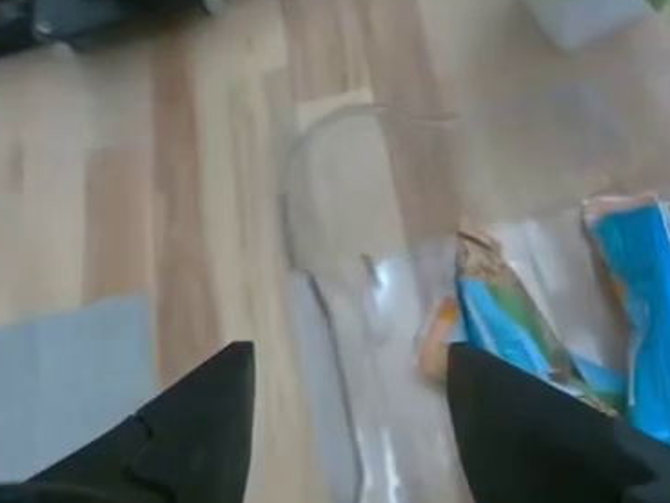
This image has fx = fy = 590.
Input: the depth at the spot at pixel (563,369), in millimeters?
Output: Around 217 millimeters.
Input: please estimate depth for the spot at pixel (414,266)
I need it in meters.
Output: Around 0.282 meters.
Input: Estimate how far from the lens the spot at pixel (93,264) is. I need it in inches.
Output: Around 12.6 inches.
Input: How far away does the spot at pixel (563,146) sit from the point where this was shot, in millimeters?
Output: Around 290 millimeters.
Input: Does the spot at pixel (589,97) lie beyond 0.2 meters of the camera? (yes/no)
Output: Yes.
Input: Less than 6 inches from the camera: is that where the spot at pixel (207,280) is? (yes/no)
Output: No.
